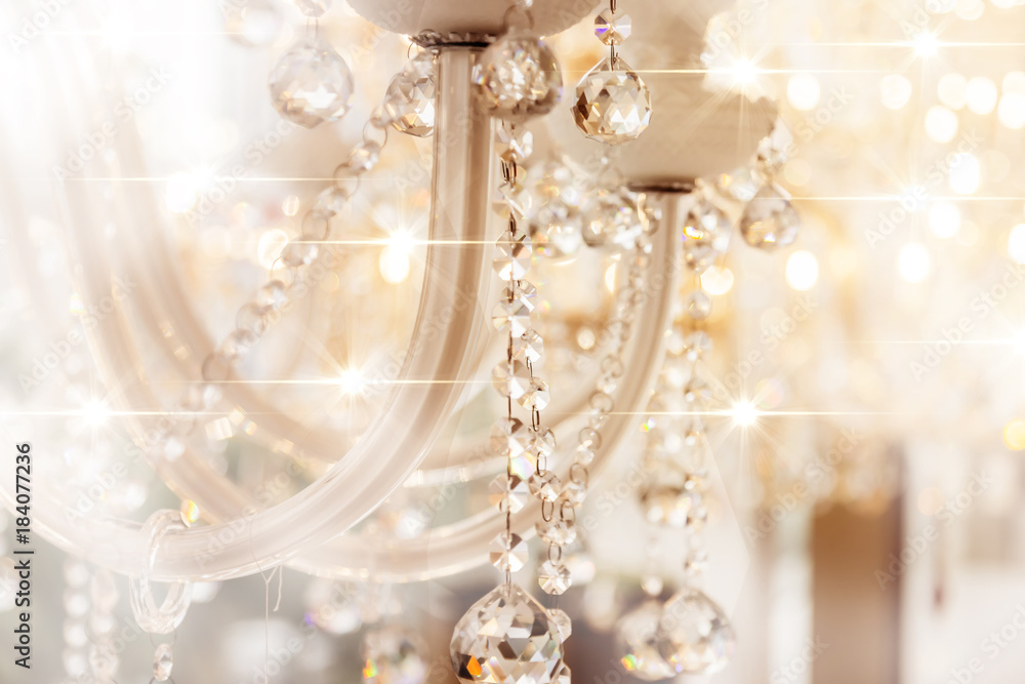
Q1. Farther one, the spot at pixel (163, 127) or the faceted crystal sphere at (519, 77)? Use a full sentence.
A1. Depth comparison of the spot at pixel (163, 127) and the faceted crystal sphere at (519, 77): the farther is the spot at pixel (163, 127).

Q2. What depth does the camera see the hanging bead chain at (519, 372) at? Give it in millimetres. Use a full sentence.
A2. In camera coordinates, the hanging bead chain at (519, 372) has a depth of 469mm.

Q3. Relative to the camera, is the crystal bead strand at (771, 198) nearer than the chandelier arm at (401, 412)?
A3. no

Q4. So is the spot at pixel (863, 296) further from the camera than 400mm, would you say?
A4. yes

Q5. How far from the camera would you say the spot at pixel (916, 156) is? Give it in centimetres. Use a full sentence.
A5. From the lens, the spot at pixel (916, 156) is about 83.2cm away.

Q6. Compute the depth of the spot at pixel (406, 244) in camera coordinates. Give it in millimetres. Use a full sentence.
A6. From the lens, the spot at pixel (406, 244) is about 781mm away.

